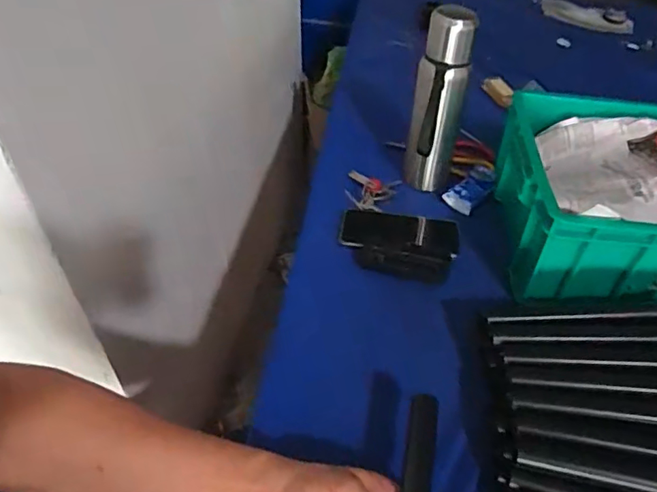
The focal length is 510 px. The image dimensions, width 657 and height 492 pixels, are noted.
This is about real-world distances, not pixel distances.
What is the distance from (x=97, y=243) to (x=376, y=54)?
0.69 metres

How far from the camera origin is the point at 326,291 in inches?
24.41

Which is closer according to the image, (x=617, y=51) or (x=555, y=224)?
(x=555, y=224)

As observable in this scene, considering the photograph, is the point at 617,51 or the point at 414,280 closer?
the point at 414,280

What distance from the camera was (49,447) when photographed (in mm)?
374

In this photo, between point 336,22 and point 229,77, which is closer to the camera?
point 229,77

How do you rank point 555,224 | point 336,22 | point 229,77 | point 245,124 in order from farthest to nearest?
point 336,22 > point 245,124 > point 229,77 > point 555,224

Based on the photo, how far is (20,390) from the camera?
1.242ft

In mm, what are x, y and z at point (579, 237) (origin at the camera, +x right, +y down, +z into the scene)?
(268, -10, 521)

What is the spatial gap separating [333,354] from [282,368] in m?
0.06

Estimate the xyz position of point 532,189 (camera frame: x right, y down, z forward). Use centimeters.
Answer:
(24.5, -6.8, 59.6)

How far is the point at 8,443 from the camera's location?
0.37m

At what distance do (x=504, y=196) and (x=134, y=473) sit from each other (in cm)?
60.0

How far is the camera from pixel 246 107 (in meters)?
1.11

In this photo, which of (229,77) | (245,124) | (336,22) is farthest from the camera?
(336,22)

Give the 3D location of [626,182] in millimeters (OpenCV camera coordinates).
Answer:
(357, -77, 582)

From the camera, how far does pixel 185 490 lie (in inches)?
15.42

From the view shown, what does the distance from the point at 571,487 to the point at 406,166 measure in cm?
51.5

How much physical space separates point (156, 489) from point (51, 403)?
98mm

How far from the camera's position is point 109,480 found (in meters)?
0.38

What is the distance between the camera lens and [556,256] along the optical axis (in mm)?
551

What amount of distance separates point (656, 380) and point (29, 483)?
0.53 metres

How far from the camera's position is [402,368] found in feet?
1.76
